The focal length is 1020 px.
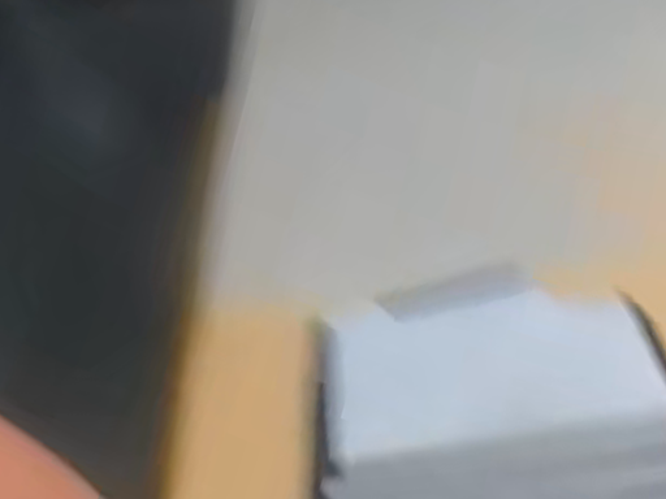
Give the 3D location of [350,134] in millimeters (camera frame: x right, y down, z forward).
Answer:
(24, -154, 1366)

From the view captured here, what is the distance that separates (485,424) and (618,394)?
0.06 metres

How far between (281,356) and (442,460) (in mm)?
107

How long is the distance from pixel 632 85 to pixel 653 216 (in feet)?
0.53

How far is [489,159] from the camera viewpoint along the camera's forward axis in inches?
50.17

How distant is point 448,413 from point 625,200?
697 mm

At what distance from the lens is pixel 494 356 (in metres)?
0.50

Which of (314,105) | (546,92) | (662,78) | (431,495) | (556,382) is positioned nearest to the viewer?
(431,495)

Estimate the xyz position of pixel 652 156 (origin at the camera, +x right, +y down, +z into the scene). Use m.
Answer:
(0.335, -0.098, 1.055)

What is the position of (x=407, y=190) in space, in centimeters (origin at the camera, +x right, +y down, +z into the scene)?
(10.2, -8.0, 138.3)

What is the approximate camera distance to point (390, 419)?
470 mm

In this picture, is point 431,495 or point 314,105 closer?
point 431,495

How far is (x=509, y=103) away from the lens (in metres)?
1.23

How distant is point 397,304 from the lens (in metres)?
0.55

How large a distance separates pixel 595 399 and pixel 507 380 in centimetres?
4.4

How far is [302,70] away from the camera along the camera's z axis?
136.2 centimetres

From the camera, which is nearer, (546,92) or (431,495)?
(431,495)

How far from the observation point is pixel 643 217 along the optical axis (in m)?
1.04

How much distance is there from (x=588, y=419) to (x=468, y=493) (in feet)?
0.22

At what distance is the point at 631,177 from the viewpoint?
1.09m

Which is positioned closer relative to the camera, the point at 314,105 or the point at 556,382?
the point at 556,382

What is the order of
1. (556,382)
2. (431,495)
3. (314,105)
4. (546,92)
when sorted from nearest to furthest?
(431,495) < (556,382) < (546,92) < (314,105)

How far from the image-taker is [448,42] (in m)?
1.21
